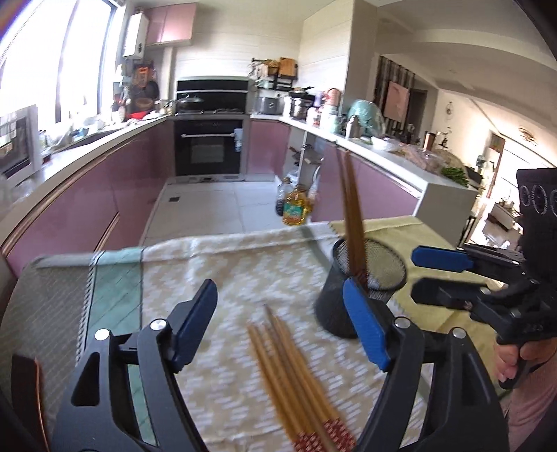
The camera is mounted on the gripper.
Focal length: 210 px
Query: what is distance of the spot at pixel (212, 215) to the camera
Measure in m.
Result: approximately 1.77 m
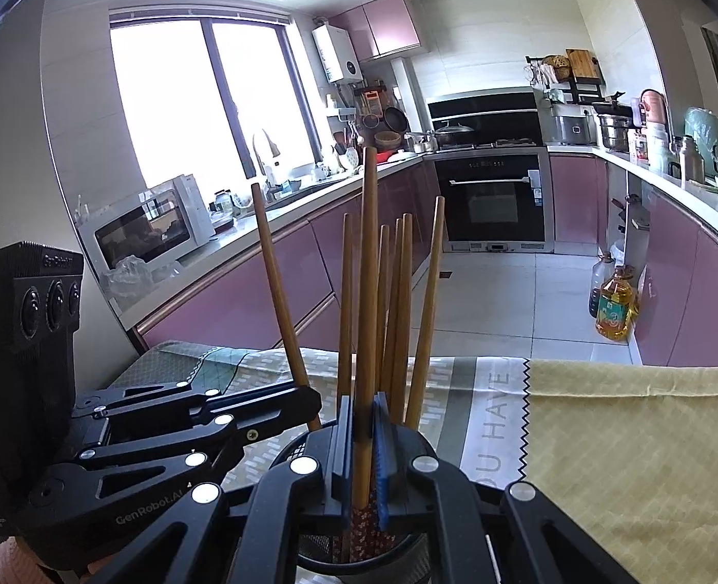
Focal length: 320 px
Query: what is distance of the spot at pixel (269, 356) to the camera
Measure in m.
Result: approximately 0.38 m
